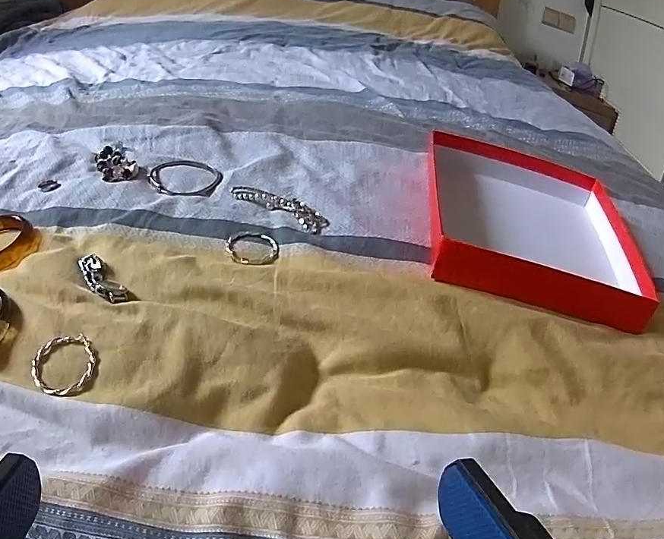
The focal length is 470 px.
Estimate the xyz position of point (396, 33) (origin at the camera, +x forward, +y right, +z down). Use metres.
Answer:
(1.335, 0.229, -0.738)

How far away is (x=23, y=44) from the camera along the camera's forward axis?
1.08 meters

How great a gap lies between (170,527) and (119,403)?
7.8 centimetres

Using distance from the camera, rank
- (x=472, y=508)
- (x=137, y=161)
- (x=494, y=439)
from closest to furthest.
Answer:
(x=472, y=508) < (x=494, y=439) < (x=137, y=161)

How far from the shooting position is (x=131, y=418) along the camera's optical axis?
219 mm

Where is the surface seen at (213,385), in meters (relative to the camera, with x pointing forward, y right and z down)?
(0.249, -0.065, 0.064)

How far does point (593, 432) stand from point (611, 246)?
233 mm

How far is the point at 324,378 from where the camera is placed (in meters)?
0.27

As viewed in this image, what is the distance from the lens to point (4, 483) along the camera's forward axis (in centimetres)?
7.2

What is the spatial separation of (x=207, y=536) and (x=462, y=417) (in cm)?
15.2

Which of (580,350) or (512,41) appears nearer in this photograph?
(580,350)

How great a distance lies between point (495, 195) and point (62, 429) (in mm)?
441

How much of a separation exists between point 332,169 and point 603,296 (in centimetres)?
28.1

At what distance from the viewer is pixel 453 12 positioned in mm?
1449

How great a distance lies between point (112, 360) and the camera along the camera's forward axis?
24.3 centimetres

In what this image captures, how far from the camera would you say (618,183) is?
60.4 centimetres

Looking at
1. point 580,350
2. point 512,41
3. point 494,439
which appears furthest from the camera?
point 512,41

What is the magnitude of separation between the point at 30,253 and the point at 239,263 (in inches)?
6.66

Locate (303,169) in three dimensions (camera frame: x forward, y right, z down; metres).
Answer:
(0.462, -0.026, -0.100)

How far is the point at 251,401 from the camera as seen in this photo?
0.810 ft

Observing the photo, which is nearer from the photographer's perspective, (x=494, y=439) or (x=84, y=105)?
(x=494, y=439)

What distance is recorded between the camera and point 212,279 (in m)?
0.31

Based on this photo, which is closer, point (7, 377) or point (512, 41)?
point (7, 377)
